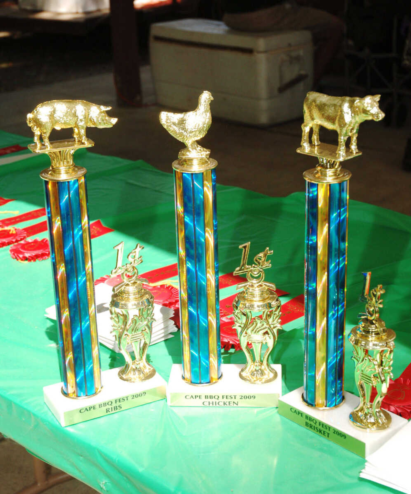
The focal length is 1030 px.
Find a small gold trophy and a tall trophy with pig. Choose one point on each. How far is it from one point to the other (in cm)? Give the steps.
Small gold trophy: at (372, 361), depth ≈ 135.4 cm
Tall trophy with pig: at (76, 268), depth ≈ 142.1 cm
Gap in the image plane ≈ 41.4 cm
Depth gap = 142.1 − 135.4 = 6.7 cm
Straight-line distance = √(gap in the image plane² + depth gap²) = √(41.4² + 6.7²) = 41.9 cm
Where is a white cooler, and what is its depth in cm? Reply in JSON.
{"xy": [231, 69], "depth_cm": 457.3}
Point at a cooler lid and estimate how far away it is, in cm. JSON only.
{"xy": [227, 35], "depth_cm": 452.7}
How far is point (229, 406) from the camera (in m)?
1.480
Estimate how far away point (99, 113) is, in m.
1.390
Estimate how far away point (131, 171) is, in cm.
277.1
